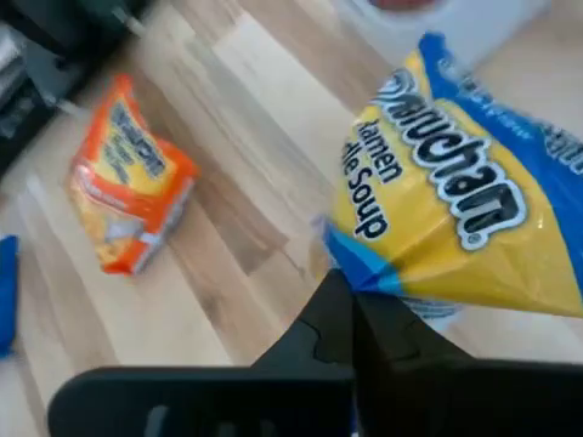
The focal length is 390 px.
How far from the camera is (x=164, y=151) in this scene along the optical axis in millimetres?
296

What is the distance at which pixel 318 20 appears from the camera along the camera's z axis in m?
0.303

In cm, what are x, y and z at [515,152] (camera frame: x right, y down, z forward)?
(5.2, -1.5, 8.9)

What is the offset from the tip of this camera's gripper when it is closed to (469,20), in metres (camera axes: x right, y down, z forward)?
(0.080, -0.124, 0.095)

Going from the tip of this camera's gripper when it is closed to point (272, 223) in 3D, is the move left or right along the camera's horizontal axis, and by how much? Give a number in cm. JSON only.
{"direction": "left", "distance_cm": 2.7}

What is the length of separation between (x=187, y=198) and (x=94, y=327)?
13.7 cm

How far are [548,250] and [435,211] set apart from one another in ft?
0.079

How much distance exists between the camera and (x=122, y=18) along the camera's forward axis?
376mm

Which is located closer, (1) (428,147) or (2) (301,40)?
(1) (428,147)

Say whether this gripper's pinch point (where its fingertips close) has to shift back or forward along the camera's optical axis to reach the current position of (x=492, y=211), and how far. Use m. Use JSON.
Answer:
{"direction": "back", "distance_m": 0.024}

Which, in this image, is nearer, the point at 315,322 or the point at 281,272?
the point at 315,322

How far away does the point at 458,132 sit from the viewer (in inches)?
3.86

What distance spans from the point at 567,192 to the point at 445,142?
2.9cm

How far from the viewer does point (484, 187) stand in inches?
3.44

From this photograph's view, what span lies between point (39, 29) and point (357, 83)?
30.0cm

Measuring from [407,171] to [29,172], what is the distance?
44.4cm

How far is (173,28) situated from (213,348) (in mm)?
292

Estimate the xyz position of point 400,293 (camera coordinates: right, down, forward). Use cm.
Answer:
(2.5, 1.7, 8.9)

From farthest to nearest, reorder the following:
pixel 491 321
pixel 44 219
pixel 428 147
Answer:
pixel 44 219 > pixel 491 321 > pixel 428 147

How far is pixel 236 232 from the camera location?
294 mm

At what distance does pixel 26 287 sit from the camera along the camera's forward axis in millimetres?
383

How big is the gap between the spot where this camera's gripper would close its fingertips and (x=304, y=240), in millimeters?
160

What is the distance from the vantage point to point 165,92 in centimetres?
35.8

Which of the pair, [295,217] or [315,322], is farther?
[295,217]

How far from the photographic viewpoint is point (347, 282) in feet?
0.310

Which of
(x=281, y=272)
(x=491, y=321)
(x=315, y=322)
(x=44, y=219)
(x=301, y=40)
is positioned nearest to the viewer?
(x=315, y=322)

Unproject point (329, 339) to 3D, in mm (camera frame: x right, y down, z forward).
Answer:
(7, 21, 67)
